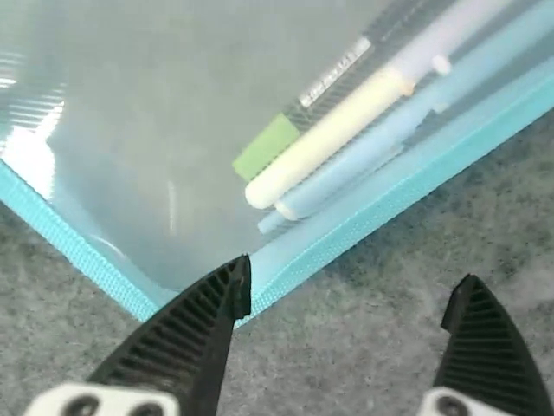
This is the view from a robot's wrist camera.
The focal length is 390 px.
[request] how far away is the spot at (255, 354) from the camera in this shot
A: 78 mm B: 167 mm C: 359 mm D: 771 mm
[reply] B
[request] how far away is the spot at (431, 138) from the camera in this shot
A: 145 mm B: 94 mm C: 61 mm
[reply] A
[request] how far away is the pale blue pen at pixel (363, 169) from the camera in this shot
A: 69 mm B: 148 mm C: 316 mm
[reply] B
